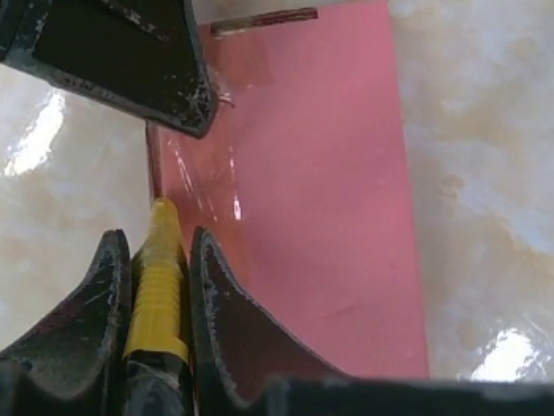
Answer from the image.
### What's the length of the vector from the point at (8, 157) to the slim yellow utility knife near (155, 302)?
0.159 m

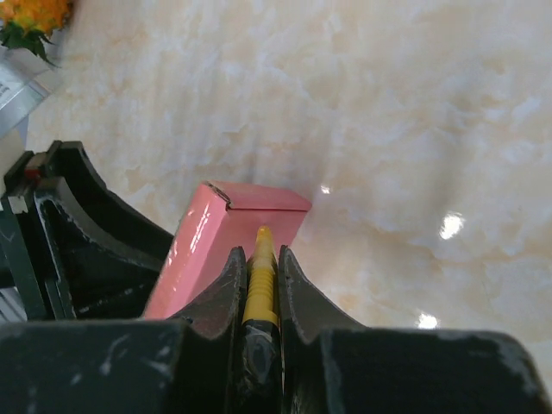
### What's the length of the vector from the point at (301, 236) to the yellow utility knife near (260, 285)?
0.135 m

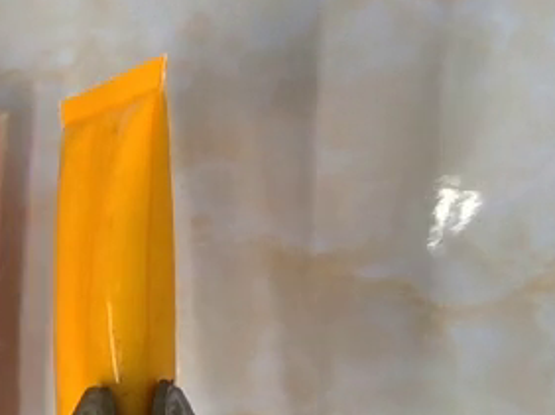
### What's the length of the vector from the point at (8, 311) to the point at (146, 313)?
0.114 m

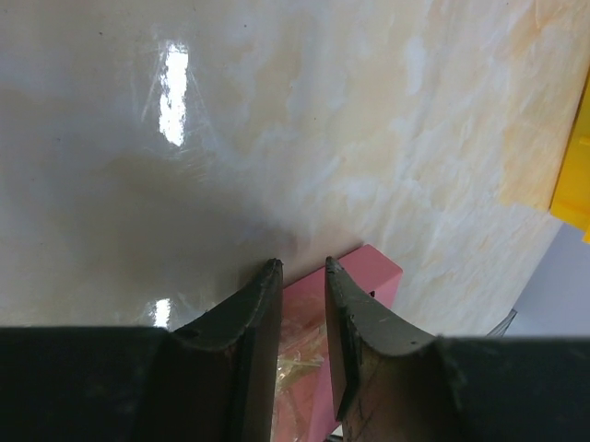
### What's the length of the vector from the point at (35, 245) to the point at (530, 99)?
0.300 m

